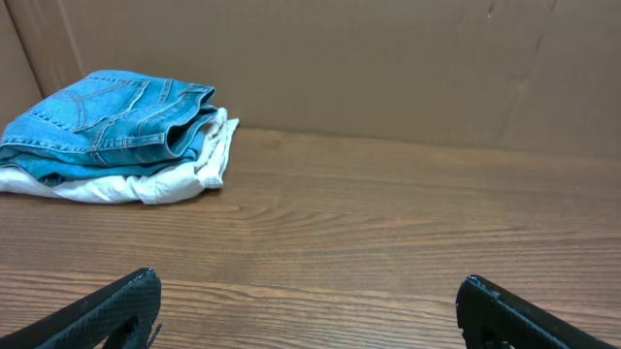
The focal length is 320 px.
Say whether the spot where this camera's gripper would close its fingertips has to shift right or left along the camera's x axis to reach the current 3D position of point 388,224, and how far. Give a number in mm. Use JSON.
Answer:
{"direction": "right", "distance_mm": 97}

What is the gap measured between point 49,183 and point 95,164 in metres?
0.051

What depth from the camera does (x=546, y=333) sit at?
0.202 feet

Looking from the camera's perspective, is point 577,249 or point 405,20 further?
point 405,20

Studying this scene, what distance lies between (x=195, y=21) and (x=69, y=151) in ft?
0.966

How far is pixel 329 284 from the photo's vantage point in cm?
30.5

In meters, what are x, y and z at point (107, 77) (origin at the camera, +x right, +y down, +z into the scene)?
(-0.327, -0.157, 0.498)

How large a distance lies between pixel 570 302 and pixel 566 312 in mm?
17

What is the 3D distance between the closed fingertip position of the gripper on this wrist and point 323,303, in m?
0.208

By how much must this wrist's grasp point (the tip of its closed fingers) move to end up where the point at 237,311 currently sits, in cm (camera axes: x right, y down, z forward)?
(-6.4, 8.4, 17.6)

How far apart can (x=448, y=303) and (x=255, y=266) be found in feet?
0.622

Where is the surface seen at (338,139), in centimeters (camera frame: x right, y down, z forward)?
(5.0, -7.0, 60.8)

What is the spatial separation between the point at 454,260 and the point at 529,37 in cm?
41.9

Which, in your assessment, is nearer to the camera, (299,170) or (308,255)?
(308,255)

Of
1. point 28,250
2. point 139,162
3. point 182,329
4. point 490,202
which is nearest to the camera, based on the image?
point 182,329

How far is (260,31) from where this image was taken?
0.531 meters

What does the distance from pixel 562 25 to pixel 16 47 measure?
94.7 cm

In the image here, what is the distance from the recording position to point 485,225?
407mm

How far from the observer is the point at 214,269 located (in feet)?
1.012

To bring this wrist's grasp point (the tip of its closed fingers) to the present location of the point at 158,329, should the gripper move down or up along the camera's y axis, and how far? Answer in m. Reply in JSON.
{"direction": "down", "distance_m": 0.090}

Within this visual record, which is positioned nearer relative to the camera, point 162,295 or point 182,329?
point 182,329

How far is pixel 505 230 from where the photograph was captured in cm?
40.0

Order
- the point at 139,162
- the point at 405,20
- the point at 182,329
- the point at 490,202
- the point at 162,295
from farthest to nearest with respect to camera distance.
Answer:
the point at 405,20 → the point at 490,202 → the point at 139,162 → the point at 162,295 → the point at 182,329

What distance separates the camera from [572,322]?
0.948 ft

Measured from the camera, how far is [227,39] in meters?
0.540

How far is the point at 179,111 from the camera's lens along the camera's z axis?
43.5 centimetres

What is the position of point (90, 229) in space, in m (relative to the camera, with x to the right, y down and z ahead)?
(-0.243, 0.059, 0.343)
